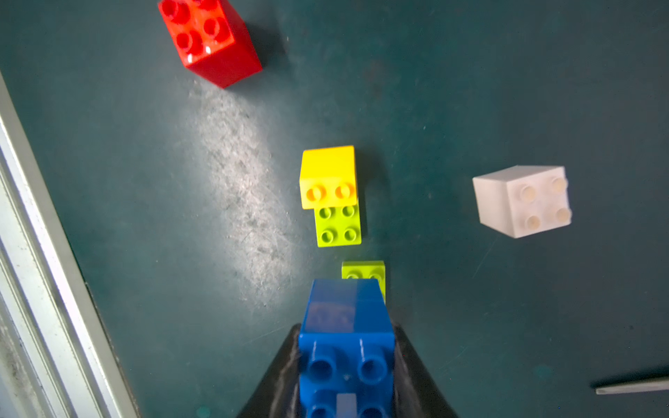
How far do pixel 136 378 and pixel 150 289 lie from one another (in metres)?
0.078

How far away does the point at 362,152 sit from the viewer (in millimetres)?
172

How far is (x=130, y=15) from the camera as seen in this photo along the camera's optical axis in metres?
0.164

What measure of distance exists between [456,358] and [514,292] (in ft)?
0.222

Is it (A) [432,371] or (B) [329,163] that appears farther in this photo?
(A) [432,371]

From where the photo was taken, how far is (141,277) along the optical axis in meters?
0.188

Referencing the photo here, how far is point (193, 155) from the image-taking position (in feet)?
0.574

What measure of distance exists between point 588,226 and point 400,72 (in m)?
0.178

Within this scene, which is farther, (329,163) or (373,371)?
(329,163)

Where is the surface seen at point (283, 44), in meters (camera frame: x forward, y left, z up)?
(0.164, 0.037, 0.106)

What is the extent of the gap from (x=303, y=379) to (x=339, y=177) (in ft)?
0.295

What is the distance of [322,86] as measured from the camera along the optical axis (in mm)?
167

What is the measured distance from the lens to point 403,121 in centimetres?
16.9

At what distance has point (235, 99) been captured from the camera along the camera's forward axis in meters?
0.169

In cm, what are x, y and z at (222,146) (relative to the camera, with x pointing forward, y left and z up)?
(17.4, 8.4, 4.2)

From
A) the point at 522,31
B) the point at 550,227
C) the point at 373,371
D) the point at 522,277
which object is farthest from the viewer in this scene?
the point at 522,277

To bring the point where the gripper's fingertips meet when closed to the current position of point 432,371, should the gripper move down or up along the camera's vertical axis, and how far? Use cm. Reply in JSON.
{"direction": "down", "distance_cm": 7.5}

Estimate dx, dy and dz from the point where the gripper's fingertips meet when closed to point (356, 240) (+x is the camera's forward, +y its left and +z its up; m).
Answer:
(0.072, -0.010, 0.029)

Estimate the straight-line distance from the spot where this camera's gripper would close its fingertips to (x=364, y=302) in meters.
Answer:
0.016

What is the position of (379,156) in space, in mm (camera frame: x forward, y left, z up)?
(172, -32, 34)

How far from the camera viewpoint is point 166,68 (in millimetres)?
168

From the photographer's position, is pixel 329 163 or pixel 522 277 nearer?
pixel 329 163

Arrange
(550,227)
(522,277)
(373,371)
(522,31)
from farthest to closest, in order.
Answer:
(522,277)
(522,31)
(550,227)
(373,371)

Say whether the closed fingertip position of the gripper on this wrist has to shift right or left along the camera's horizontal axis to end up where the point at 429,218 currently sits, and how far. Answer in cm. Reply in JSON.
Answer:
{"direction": "right", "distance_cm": 6.5}

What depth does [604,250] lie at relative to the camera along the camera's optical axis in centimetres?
17.7

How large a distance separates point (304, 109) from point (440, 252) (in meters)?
0.143

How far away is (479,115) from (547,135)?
51mm
